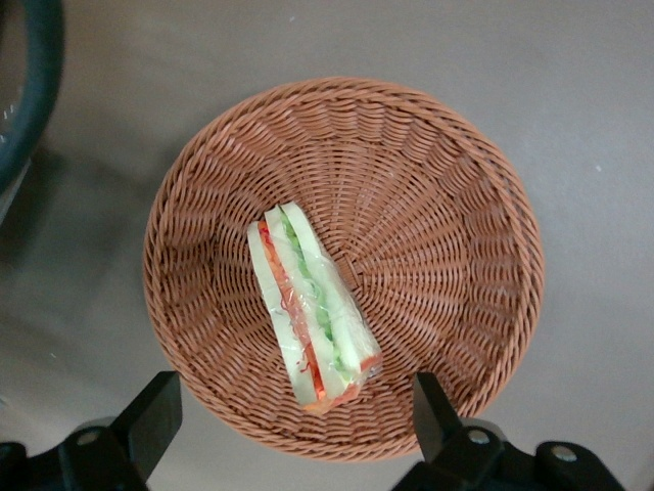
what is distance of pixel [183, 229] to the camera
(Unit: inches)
approx. 12.1 in
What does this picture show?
A view from above shows a gripper's two black jaws near a round woven container holding a wrapped sandwich on a plain grey surface.
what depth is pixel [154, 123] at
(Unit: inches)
approx. 12.9 in
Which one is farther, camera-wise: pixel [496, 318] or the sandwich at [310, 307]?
pixel [496, 318]
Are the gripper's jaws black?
Yes, the gripper's jaws are black.
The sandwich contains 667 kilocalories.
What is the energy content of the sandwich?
667 kilocalories
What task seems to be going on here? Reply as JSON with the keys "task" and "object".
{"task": "picking up or placing an item in a basket", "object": "sandwich"}
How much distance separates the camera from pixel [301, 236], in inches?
approx. 11.3 in
